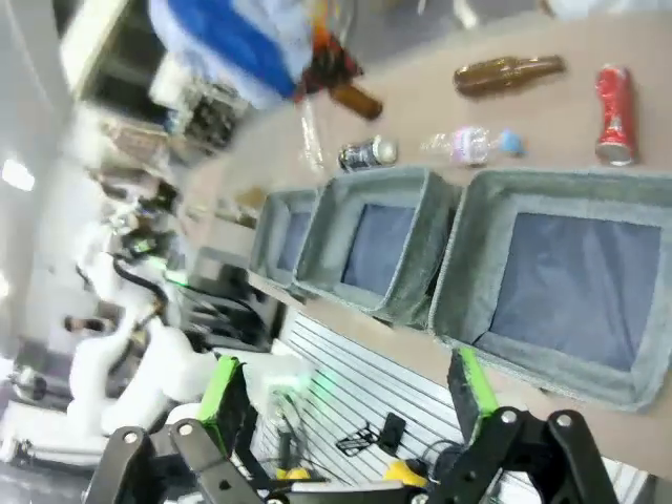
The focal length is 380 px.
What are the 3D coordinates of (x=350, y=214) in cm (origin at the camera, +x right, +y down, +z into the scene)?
(2.7, -8.9, 74.7)

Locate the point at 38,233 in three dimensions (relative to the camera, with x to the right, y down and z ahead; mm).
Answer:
(-4399, -383, 4371)

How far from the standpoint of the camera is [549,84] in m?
0.464

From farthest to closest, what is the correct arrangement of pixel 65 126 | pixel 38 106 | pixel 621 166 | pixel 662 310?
pixel 65 126, pixel 38 106, pixel 621 166, pixel 662 310

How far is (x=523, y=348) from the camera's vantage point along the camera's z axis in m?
0.414

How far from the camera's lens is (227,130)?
4.552 meters

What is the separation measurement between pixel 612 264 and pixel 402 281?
0.867 feet

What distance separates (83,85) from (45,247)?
94.94 inches

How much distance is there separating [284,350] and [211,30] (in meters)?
1.046

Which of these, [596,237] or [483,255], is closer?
[596,237]

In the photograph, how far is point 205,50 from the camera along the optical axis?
1.082 meters

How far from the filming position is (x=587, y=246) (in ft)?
1.230

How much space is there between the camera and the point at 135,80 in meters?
4.490

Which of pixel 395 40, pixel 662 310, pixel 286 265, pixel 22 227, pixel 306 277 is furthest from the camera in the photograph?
pixel 22 227

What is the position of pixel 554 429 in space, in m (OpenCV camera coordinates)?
(0.060, 0.047, 0.085)

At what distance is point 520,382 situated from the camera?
41.2cm

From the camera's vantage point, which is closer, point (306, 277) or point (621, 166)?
point (621, 166)

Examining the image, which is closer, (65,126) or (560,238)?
(560,238)

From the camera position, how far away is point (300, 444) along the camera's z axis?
0.946m

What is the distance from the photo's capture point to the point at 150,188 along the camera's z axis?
487.3cm

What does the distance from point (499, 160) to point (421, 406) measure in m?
0.473

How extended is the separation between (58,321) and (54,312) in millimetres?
162

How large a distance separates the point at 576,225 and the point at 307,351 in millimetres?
800
